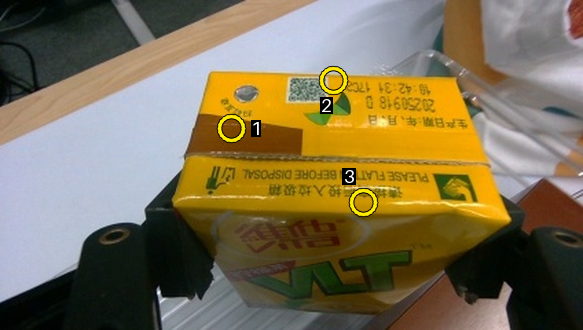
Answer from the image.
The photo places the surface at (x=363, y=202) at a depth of 6.3 cm.
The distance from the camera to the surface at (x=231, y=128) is 7.3 cm.
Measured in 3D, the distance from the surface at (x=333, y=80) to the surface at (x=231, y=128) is 3.0 cm.
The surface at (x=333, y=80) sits 8.1 cm from the camera.
